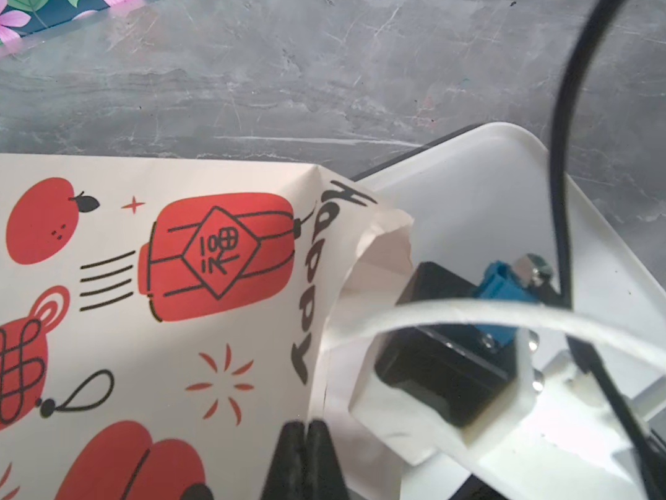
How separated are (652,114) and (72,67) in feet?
1.788

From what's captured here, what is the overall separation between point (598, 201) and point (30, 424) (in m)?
0.403

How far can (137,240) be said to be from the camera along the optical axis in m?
0.160

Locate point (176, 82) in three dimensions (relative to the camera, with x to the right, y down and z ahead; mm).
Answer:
(-145, -144, 361)

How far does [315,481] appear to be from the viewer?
0.078 m

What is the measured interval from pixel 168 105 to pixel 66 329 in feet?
0.835

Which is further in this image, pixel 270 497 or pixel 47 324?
pixel 47 324

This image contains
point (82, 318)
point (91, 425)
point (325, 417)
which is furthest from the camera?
point (325, 417)

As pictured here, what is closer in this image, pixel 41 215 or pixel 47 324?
pixel 47 324

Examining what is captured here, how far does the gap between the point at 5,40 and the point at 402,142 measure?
39.8 centimetres

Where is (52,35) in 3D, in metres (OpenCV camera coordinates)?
(-0.271, -0.193, 0.368)

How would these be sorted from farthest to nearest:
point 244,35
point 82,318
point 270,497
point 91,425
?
point 244,35 → point 82,318 → point 91,425 → point 270,497

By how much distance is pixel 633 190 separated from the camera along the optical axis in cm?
36.9

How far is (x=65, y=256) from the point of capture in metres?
0.165

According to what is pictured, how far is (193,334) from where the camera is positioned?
133 mm

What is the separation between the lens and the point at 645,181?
374 millimetres

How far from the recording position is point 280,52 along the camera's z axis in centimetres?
38.6

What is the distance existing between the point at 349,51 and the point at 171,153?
0.641 ft

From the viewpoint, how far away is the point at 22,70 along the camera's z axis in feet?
1.140

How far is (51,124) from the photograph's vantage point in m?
0.332

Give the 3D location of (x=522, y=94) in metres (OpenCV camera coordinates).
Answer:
(0.179, -0.140, 0.396)

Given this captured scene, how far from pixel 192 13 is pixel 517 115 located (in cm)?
33.0

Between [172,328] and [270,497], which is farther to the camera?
[172,328]
